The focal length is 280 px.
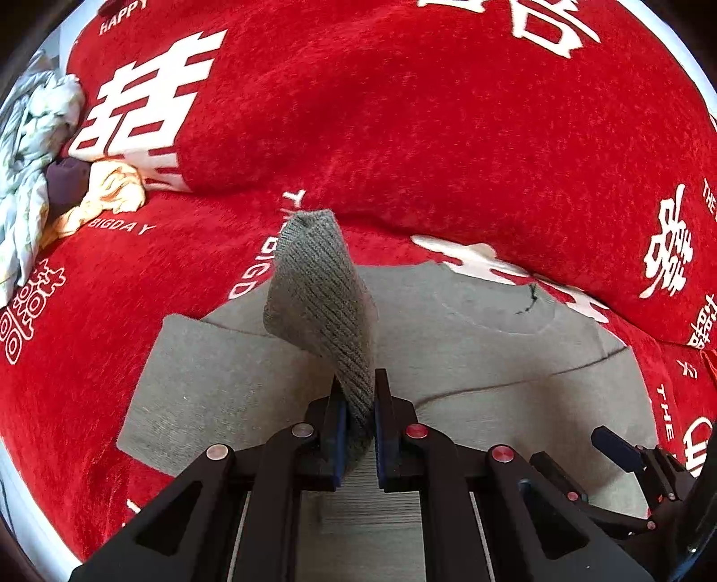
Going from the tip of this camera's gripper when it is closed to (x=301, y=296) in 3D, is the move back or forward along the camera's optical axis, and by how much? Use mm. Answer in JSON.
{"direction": "back", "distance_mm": 35}

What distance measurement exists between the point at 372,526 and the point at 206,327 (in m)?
0.202

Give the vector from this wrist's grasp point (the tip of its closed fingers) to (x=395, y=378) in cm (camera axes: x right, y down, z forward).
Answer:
(2.6, 2.0, 7.0)

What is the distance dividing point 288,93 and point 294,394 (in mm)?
292

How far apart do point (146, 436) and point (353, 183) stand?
1.014ft

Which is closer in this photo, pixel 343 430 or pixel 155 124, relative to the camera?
pixel 343 430

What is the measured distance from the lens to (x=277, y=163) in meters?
0.291

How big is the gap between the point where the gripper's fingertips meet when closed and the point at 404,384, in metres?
0.079

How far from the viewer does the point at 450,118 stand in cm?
22.0

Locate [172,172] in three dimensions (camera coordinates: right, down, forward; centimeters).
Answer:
(-27.0, -19.2, 29.5)

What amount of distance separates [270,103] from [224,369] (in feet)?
0.896

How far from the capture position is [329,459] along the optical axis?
0.069 m

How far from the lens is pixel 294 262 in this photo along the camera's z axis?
0.095 meters

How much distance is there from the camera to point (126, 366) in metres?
0.189

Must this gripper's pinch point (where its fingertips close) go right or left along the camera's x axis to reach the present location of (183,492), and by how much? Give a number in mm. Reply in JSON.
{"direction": "left", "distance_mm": 45}

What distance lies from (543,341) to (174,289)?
0.403 meters

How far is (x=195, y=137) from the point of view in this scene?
0.253 meters

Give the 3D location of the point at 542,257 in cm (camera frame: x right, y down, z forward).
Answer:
(22.1, -5.9, 28.2)

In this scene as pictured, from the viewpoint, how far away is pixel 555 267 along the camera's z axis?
28.6cm

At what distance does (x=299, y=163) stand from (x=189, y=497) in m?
0.327

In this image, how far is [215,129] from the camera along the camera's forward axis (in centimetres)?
24.9

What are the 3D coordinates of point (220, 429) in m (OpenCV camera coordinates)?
(-0.094, 0.082, 0.154)

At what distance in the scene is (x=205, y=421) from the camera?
157 mm

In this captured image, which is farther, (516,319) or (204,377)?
(516,319)

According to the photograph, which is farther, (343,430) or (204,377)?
(204,377)

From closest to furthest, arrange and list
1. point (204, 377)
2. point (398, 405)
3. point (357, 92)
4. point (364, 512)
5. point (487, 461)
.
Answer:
point (487, 461)
point (398, 405)
point (364, 512)
point (204, 377)
point (357, 92)

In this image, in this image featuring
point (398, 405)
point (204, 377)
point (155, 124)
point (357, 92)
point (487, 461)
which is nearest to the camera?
point (487, 461)
